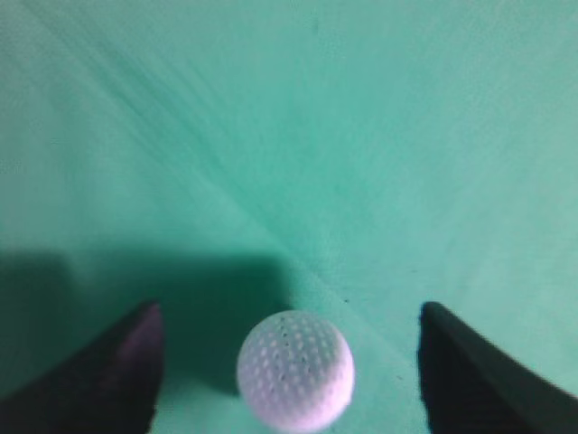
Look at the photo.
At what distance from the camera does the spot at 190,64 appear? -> 19.4cm
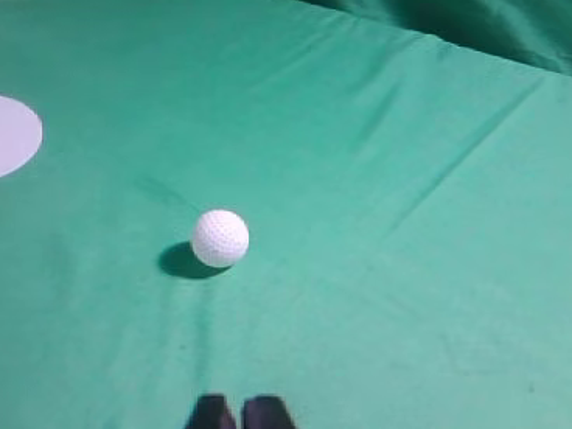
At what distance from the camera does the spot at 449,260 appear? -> 54.9cm
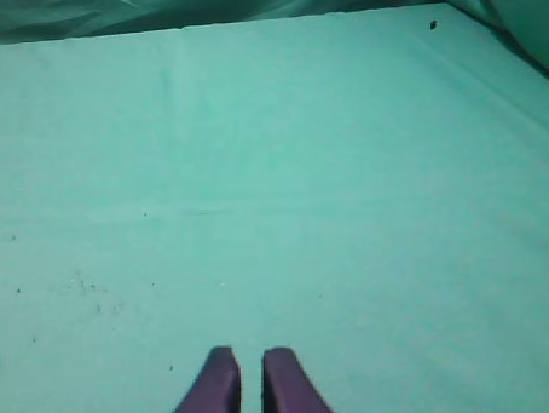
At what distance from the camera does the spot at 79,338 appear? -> 31.4cm
